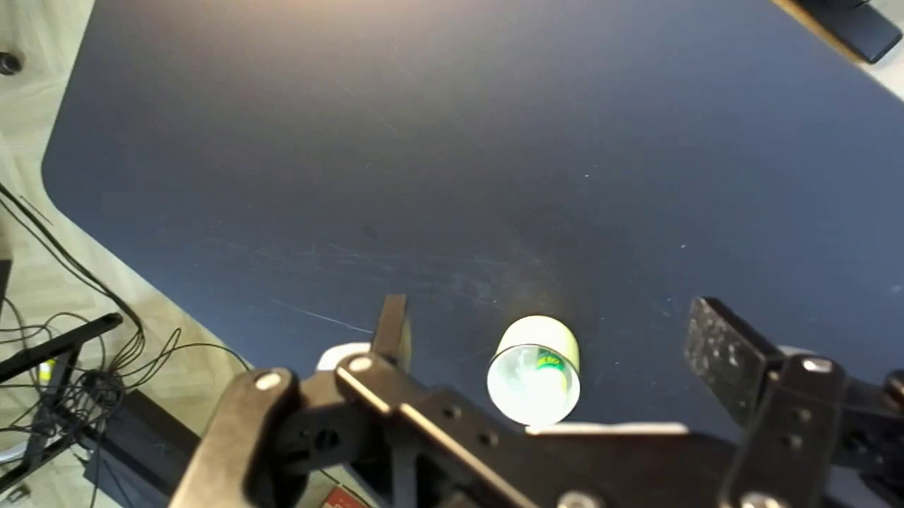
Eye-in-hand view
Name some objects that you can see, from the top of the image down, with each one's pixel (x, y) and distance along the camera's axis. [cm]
black metal stand: [66, 348], 164.0 cm
white paper cup: [533, 371], 56.9 cm

